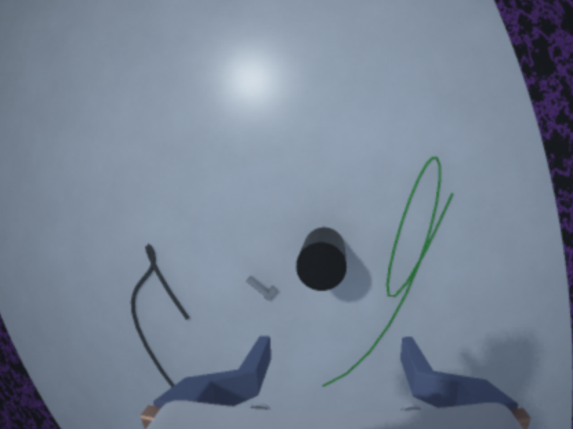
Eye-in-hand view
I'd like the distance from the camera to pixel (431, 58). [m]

0.34 m

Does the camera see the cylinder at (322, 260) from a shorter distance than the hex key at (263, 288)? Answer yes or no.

yes

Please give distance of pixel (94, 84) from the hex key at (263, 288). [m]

0.33 m

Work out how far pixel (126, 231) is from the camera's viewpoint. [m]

0.42 m

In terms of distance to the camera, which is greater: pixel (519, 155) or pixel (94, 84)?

pixel (94, 84)

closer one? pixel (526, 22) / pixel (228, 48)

pixel (228, 48)

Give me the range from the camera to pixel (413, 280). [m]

0.38 m

